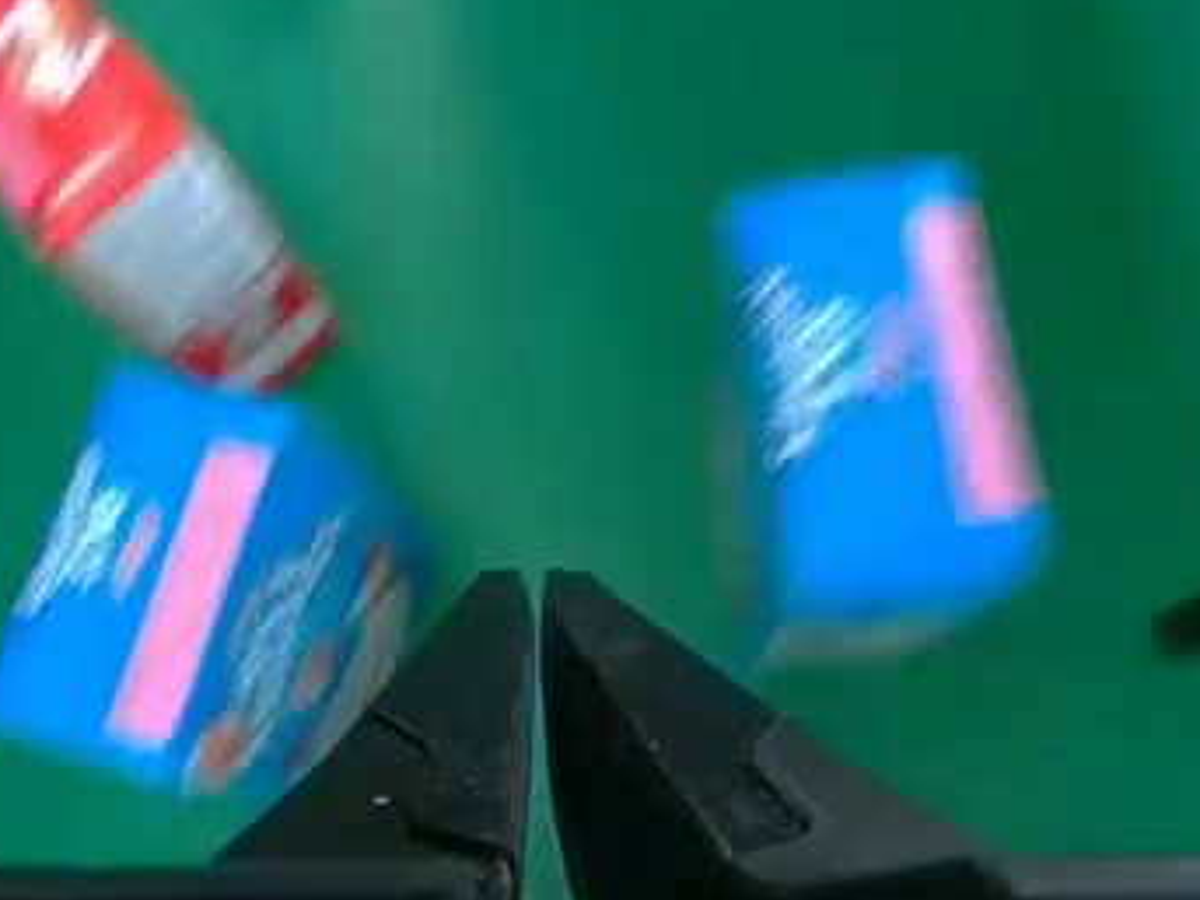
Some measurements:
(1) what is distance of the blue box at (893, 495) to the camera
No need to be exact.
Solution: 0.18 meters.
